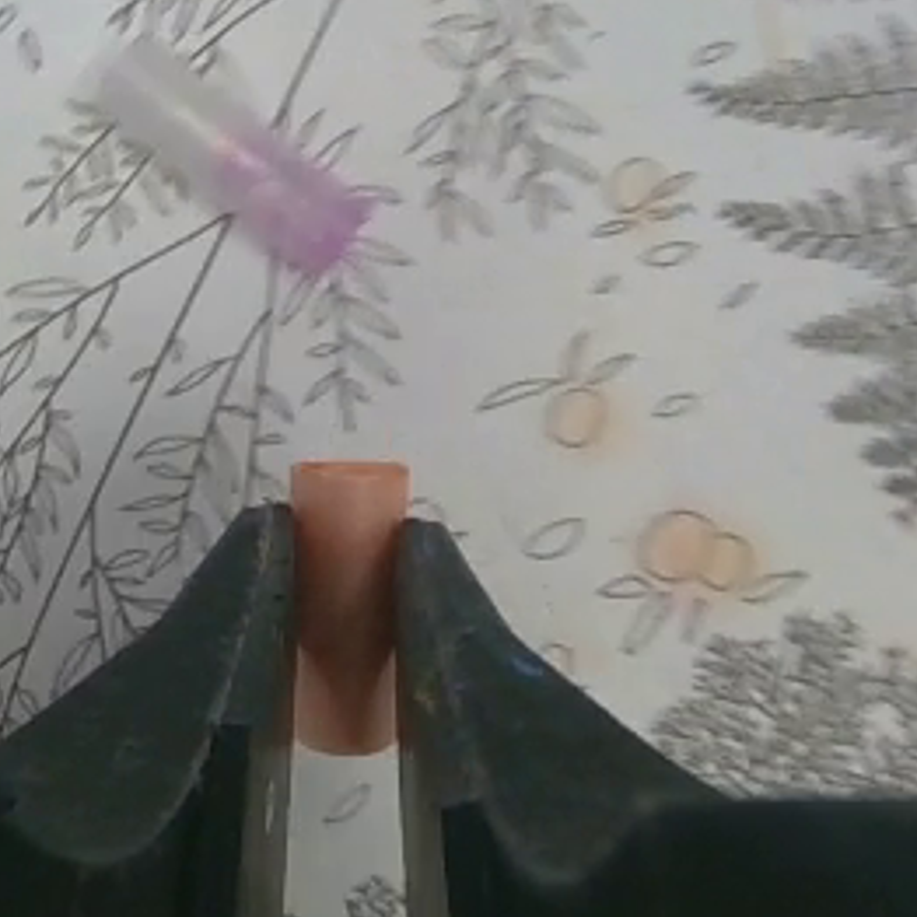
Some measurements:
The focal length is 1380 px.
Prompt: If the robot turned its wrist camera as little as possible so that the purple-ended cap at (229, 159) ended up dead centre, would it turn right or left?
Response: Left.

Prompt: If the robot shifts sideways to the camera's right, does it go toward or away from the purple-ended cap at (229, 159)?
Response: Away from.

Prompt: If objects were handed over in order from the top of the image to the bottom, which of the short orange-pink pen cap at (344, 498) or the purple-ended cap at (229, 159) would be handed over last?
Response: The short orange-pink pen cap.

